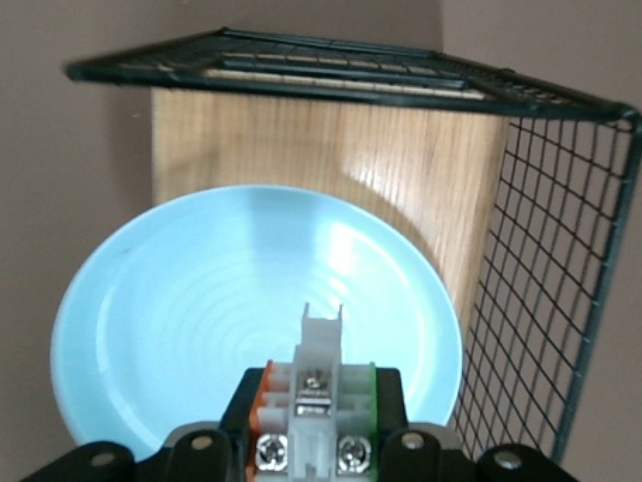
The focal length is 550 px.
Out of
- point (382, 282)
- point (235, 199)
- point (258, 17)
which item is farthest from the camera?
point (258, 17)

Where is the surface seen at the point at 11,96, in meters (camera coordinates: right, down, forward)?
(-0.211, -0.099, 0.379)

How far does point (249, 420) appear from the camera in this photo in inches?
5.29

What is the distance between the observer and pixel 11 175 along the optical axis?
0.399 meters

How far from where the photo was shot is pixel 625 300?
1.475 feet

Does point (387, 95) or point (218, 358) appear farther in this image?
point (218, 358)

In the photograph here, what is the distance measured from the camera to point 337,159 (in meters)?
0.240

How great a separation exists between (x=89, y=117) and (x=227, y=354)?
21.5 cm

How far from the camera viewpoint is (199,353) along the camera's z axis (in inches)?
10.71

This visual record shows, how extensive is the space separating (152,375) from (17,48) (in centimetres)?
24.5

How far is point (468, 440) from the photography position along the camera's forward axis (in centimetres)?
49.9

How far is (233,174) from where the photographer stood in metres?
0.242

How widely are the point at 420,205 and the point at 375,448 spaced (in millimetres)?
142

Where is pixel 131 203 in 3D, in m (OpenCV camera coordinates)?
(-0.139, -0.028, 0.409)

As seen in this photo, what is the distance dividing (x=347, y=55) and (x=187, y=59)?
18.1cm

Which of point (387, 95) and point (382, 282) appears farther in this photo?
point (382, 282)

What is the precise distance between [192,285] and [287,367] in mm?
119

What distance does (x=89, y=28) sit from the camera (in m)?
0.363

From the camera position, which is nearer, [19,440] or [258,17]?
[258,17]

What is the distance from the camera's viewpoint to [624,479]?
524 mm

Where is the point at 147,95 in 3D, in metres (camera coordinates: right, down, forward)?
(-0.120, -0.101, 0.380)

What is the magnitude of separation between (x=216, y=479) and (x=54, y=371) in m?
0.182

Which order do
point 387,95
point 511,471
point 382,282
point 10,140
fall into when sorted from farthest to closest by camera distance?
1. point 10,140
2. point 382,282
3. point 387,95
4. point 511,471
